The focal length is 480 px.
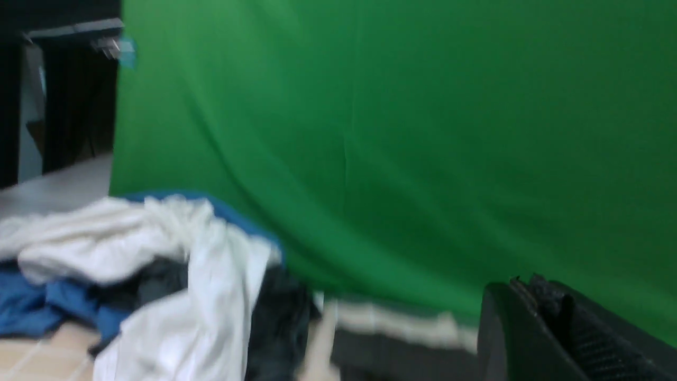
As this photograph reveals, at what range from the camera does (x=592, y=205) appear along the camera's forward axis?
0.678 meters

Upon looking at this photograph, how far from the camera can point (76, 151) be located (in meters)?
1.527

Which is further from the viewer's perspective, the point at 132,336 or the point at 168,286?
the point at 168,286

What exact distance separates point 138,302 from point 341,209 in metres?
0.295

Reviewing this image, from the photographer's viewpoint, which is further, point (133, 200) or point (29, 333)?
point (133, 200)

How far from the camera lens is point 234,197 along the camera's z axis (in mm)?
664

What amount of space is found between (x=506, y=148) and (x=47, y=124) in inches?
52.29

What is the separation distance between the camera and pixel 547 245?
0.689 m

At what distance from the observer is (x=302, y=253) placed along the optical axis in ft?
2.189

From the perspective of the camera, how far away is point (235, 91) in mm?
647

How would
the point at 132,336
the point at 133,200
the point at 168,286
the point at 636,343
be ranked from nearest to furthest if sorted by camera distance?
the point at 636,343 → the point at 132,336 → the point at 168,286 → the point at 133,200

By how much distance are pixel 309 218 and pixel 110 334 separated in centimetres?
29.1

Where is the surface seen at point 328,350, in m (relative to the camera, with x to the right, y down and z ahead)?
(-0.013, 0.168, 0.523)

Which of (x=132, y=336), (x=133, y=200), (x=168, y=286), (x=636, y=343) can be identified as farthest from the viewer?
(x=133, y=200)

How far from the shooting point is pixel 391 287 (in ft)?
2.214

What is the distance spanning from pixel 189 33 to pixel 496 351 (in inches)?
24.72

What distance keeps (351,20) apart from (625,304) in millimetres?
565

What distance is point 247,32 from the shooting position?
0.633 metres

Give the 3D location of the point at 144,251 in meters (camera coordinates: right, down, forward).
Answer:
(-0.204, 0.058, 0.500)

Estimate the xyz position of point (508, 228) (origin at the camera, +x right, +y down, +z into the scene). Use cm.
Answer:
(24.0, 4.6, 68.4)

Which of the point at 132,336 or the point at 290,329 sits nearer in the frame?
the point at 132,336

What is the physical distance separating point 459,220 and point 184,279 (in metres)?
0.382

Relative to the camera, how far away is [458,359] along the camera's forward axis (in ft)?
1.832
